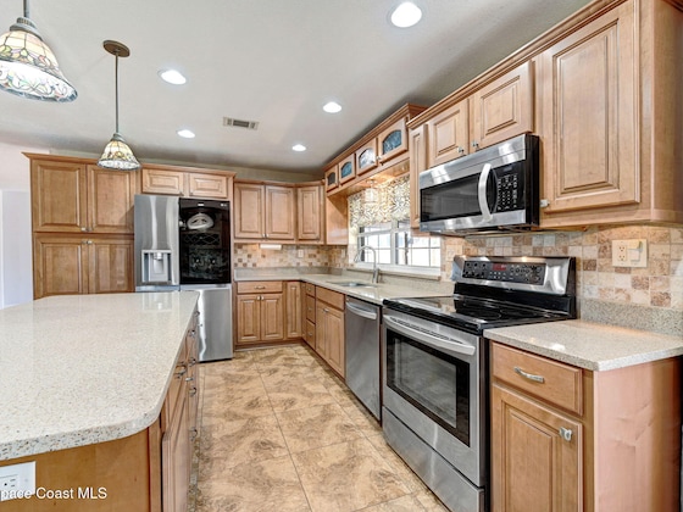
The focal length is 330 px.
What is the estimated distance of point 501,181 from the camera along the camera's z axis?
64.8 inches

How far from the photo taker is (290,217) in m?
4.39

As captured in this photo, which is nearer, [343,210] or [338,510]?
[338,510]

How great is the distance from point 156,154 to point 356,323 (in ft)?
10.3

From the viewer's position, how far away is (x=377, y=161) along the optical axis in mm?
2881

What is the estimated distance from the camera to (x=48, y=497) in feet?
2.05

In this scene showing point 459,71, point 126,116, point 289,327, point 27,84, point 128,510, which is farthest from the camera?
point 289,327

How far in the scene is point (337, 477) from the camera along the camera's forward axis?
5.93ft

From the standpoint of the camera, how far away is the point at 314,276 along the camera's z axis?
4.46 meters

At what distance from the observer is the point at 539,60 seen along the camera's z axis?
1536 mm

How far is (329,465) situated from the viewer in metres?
1.91

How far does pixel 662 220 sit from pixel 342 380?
8.43 ft

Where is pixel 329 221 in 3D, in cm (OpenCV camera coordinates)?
(-15, -44, 417)

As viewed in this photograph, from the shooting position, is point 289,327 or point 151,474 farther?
point 289,327

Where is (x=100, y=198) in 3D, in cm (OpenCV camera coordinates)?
(-252, -60, 338)

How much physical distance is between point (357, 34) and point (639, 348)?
190 centimetres

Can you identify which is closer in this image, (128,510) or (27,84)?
(128,510)

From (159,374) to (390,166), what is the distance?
2.31 metres

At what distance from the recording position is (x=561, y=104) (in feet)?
4.76

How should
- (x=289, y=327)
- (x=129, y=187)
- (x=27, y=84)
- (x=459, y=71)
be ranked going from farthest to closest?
(x=289, y=327) > (x=129, y=187) > (x=459, y=71) > (x=27, y=84)

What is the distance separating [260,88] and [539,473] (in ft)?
8.73

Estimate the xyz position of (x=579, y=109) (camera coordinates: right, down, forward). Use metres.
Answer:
(0.97, -0.60, 1.38)

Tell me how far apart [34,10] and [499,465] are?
2973 mm
